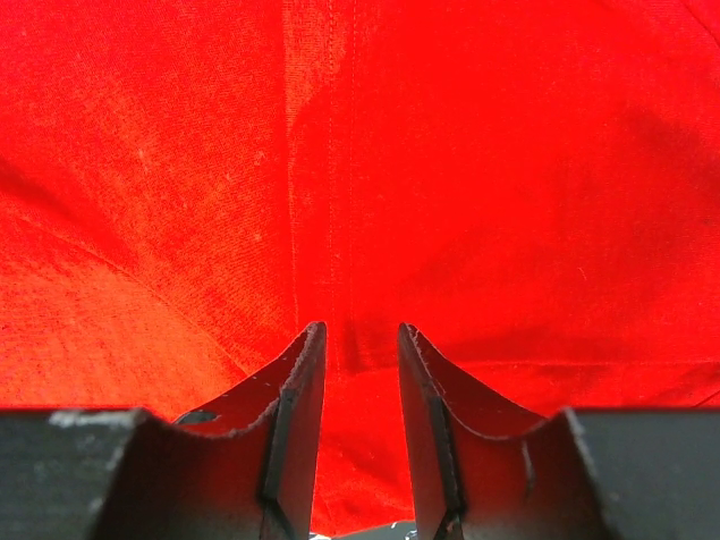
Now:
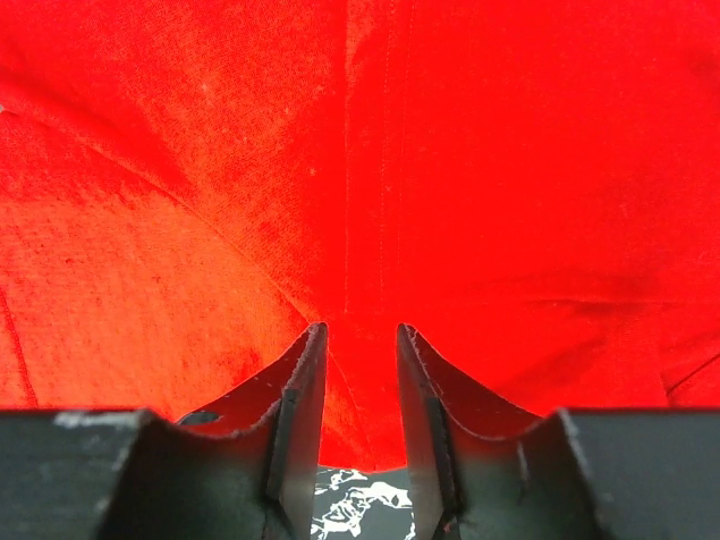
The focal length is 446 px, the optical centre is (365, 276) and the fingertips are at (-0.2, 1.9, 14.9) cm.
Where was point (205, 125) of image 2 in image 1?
[143, 191]
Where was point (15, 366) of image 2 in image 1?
out of view
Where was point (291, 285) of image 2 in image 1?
[241, 351]
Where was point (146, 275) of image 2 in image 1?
[89, 341]
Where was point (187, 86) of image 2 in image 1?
[122, 152]
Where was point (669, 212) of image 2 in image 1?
[628, 273]
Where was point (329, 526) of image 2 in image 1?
out of view
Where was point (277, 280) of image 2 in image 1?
[225, 346]
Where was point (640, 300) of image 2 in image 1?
[603, 362]
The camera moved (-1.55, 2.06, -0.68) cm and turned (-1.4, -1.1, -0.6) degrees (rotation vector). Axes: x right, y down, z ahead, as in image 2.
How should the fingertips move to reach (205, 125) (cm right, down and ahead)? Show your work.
In image 1: (143, 191)
Lens distortion: small
Corrected for the turn = (143, 191) rotated by (1.4, 1.1, 0.6) degrees = (153, 178)
Parallax in y = 178 − 125 = 53 px
Pixels from centre = 178 − 276 = -98 px
Depth = (focal length × move down − pixels from centre × move ahead) / parallax = (446 × 2.06 − (-98) × (-0.68)) / 53 = (918.76 − 66.64) / 53 = 852.12 / 53 = 16.1 cm
Right of the camera = (x − centre x) × depth / focal length = (205 − 365) × 16.1 / 446 = -5.8 cm
Down from the camera = (y − centre y) × depth / focal length = (125 − 276) × 16.1 / 446 = -5.5 cm
From the fingertips = (right, down, depth) − fingertips = (-5.8, -5.5, 16.1) − (-0.2, 1.9, 14.9) = (-5.6, -7.4, 1.2) cm
Between the fingers? no
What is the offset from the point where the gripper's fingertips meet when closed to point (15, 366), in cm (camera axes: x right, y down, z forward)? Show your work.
In image 1: out of view, so can't triangulate
Depth by eye ≈ 19.9 cm
Right of the camera ≈ -15.9 cm
Down from the camera ≈ 4.1 cm
From the fingertips = (right, down, depth) − fingertips = (-15.9, 4.1, 19.9) − (-0.2, 1.9, 14.9) = (-15.7, 2.2, 5.0) cm
Between the fingers? no
